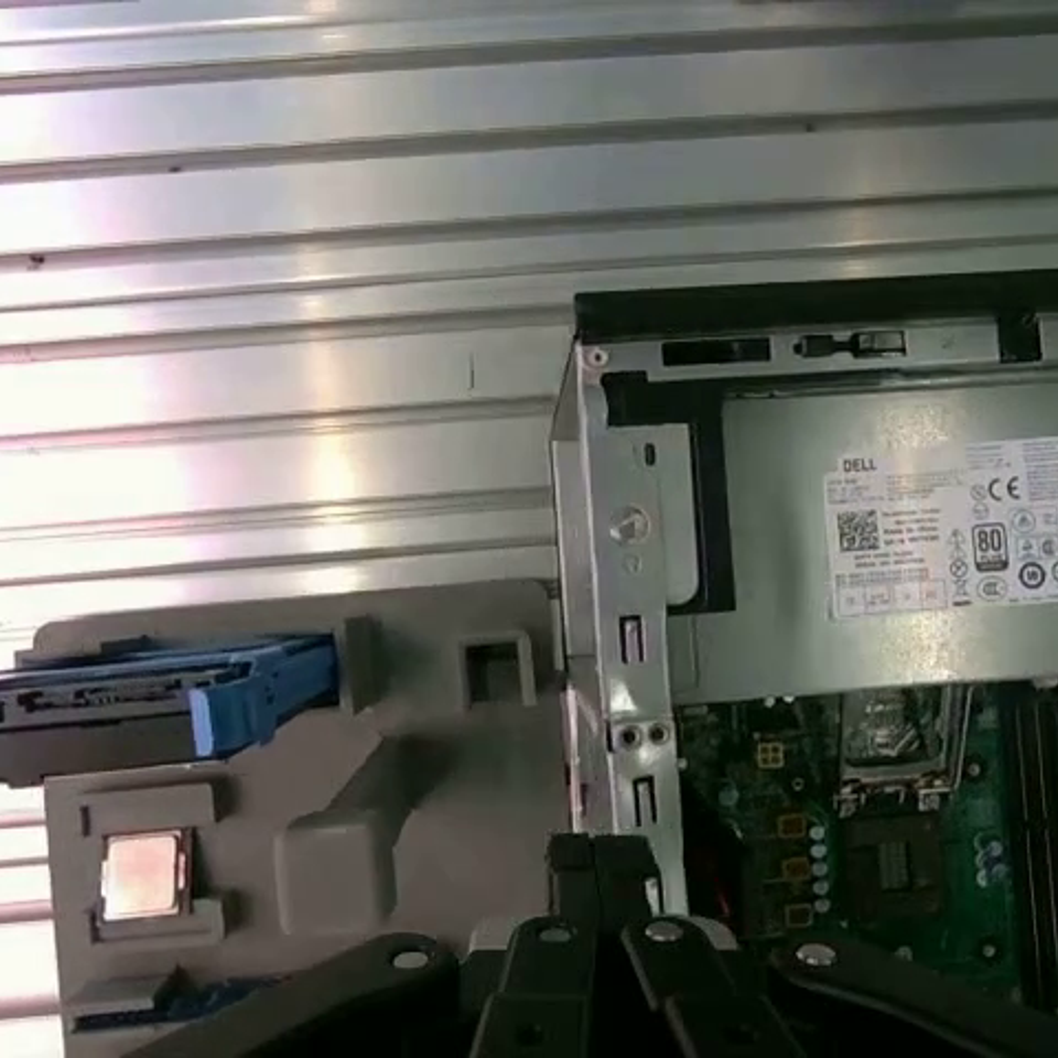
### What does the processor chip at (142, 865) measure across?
roughly 3.4 cm

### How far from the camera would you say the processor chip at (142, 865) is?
roughly 35.3 cm

